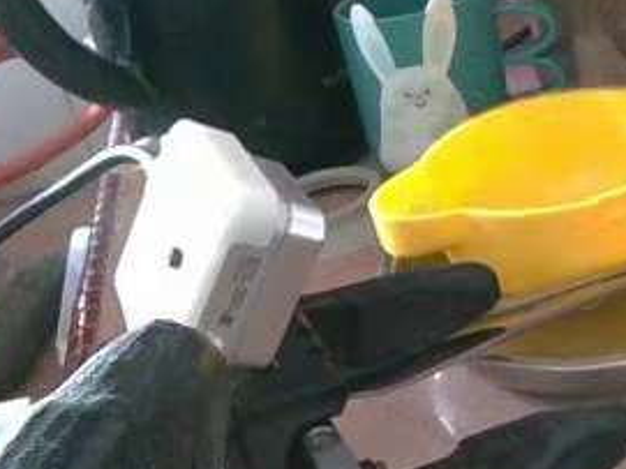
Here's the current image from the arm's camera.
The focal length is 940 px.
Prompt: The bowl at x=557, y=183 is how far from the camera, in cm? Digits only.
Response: 38.2

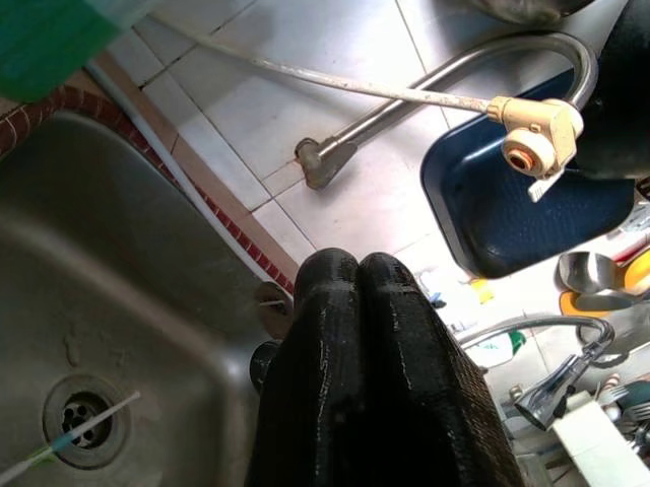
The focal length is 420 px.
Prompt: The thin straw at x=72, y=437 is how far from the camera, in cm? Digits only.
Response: 33.5

